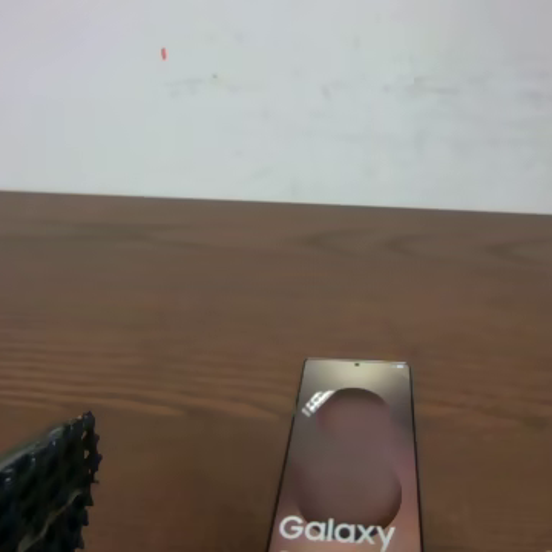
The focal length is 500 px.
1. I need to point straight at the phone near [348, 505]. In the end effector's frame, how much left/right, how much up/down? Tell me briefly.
Shift 0.1in to the right and 6.0in down.
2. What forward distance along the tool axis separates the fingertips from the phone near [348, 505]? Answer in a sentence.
Ignoring sideways offset, the phone near [348, 505] is ahead of the fingertips along the gripper's pointing direction by 4.4in.
